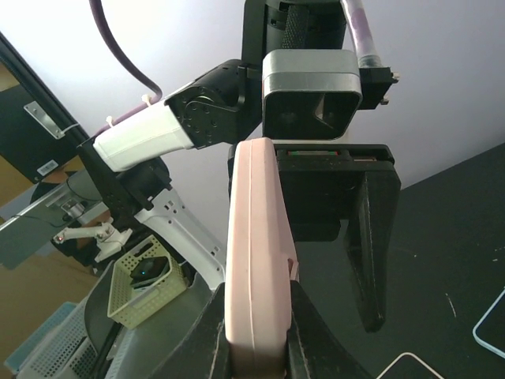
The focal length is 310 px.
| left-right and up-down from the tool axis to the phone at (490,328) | right by 30 cm / down by 26 cm |
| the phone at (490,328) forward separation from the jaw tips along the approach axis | 21 cm |
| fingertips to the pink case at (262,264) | 3 cm |
